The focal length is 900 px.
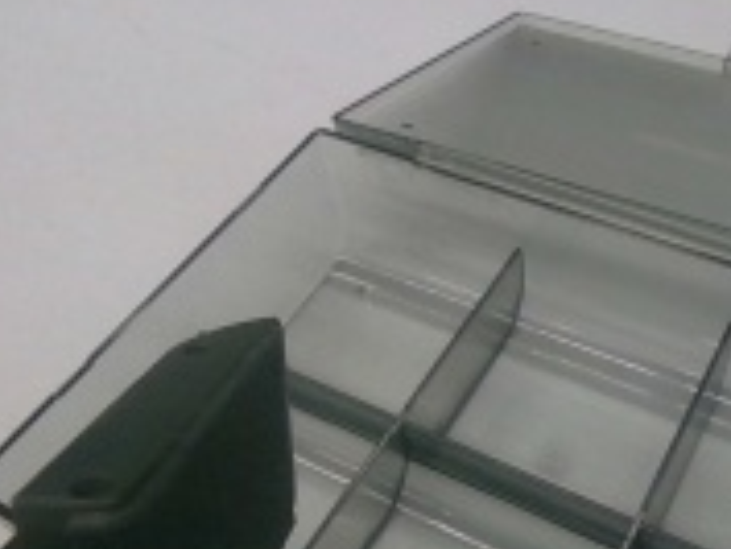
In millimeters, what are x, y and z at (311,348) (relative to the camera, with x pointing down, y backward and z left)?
(21, -252, 14)

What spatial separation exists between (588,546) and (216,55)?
241mm

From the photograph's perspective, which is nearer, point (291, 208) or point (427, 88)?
point (291, 208)

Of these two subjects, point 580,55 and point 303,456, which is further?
point 580,55

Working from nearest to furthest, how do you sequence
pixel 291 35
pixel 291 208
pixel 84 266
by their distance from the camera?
1. pixel 291 208
2. pixel 84 266
3. pixel 291 35

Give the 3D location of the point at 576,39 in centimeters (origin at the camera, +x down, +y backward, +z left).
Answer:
(-8.7, -32.8, -7.8)

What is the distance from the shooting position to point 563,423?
223 millimetres

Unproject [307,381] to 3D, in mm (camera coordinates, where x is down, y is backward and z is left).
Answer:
(29, -243, 14)

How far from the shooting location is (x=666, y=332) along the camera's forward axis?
0.230 meters

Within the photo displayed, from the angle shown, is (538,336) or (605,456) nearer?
(605,456)

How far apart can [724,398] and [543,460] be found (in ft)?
0.163

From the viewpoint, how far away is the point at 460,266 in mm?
254

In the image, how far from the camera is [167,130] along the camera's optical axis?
0.334 meters

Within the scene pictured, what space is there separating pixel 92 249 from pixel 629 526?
189 millimetres

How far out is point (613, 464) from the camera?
8.39 inches

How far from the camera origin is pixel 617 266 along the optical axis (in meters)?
0.219

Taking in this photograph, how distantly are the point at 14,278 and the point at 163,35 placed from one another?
12.7 cm

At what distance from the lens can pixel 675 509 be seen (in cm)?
20.1

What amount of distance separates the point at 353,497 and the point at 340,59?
19.6 cm

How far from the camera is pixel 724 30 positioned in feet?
1.035

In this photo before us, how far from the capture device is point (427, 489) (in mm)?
215

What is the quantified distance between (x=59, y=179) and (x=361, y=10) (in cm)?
13.0

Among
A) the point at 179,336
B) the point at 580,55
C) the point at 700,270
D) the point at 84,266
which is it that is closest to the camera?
the point at 700,270
